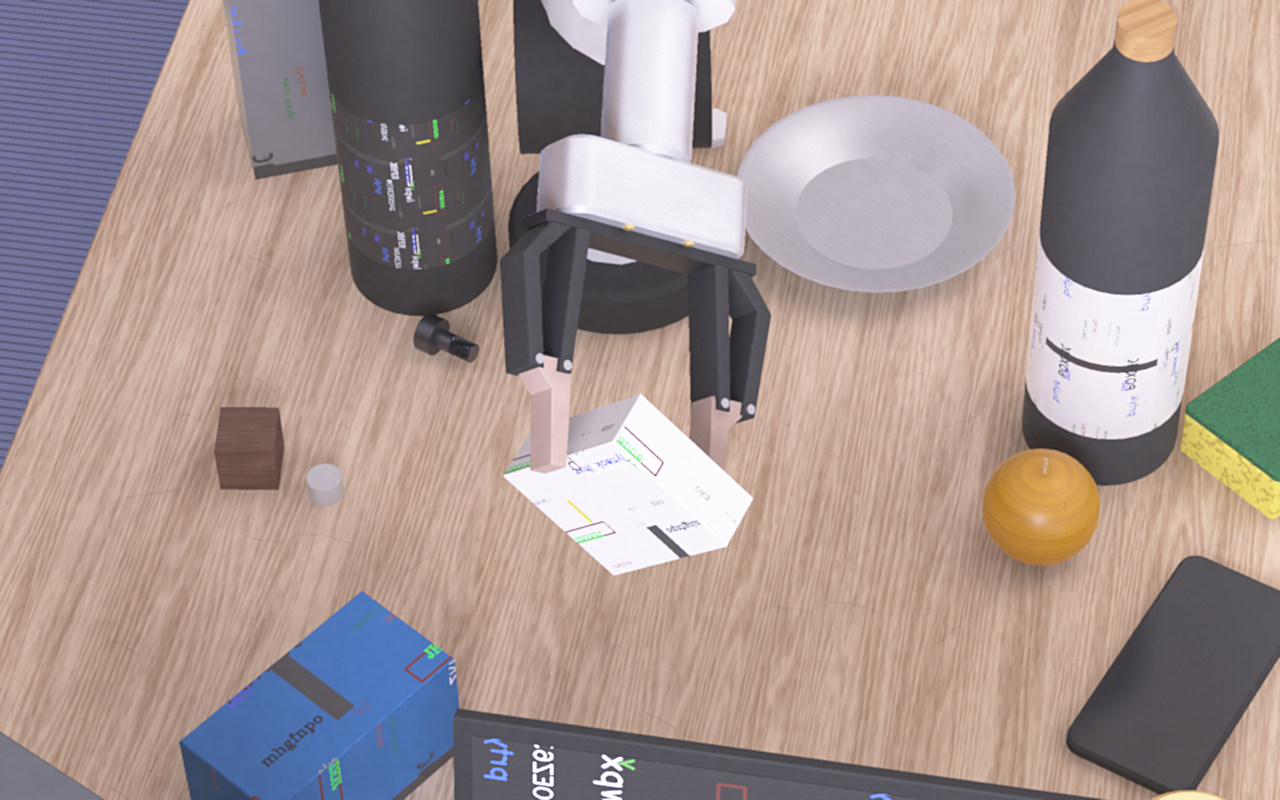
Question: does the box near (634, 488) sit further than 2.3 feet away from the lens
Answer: yep

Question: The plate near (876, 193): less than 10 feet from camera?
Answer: yep

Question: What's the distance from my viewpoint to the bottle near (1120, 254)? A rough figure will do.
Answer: approx. 6 feet

